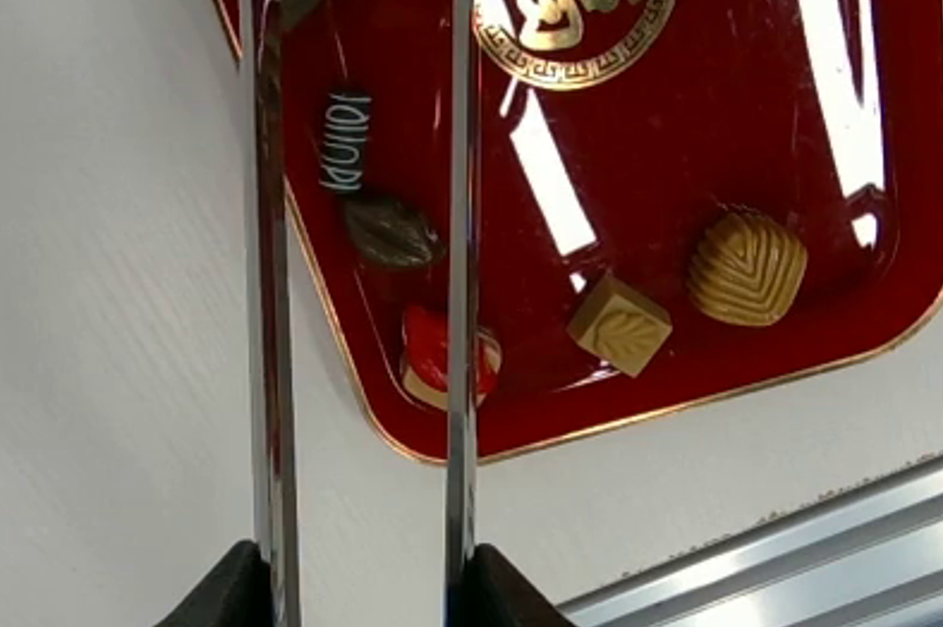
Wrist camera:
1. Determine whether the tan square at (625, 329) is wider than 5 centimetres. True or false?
false
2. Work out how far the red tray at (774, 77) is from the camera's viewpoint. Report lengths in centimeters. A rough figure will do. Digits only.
25
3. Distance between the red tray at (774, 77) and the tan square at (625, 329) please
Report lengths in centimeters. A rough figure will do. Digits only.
8
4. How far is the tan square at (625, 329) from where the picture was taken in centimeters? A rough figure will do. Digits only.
26
